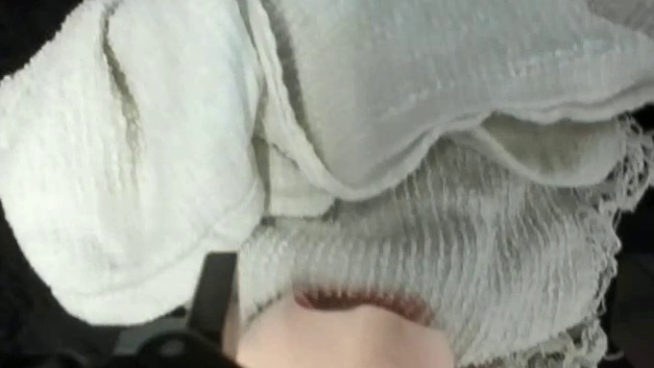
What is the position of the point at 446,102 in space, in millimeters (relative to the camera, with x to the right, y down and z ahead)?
(36, -25, 217)

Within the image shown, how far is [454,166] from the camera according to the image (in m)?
0.24

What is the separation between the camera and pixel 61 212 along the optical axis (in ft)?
0.77

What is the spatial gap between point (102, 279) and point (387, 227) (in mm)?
97

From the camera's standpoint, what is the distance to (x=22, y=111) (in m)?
0.25

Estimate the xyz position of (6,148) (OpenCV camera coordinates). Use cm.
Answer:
(-11.3, -1.3, 24.4)

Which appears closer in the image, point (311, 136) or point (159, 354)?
point (159, 354)

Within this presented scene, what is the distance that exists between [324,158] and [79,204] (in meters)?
0.08

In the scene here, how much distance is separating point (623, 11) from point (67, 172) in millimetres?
194

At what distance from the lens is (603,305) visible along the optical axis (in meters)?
0.26

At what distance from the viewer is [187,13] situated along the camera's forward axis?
0.22 metres

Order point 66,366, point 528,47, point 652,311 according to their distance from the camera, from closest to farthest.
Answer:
point 66,366 → point 652,311 → point 528,47

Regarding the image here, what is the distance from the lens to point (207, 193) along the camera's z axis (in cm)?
22.7

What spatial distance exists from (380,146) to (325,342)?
6.4 centimetres

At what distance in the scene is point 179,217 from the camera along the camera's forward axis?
0.23 meters

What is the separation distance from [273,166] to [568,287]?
110 mm

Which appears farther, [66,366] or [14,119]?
[14,119]

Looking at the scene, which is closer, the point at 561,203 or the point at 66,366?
the point at 66,366

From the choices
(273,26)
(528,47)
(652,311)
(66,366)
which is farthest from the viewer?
(273,26)

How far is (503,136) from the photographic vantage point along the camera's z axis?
23.2cm

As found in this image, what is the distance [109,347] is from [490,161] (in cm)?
17.4

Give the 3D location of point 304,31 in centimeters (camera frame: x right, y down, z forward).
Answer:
(-0.8, -5.2, 24.1)

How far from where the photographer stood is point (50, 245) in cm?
23.5
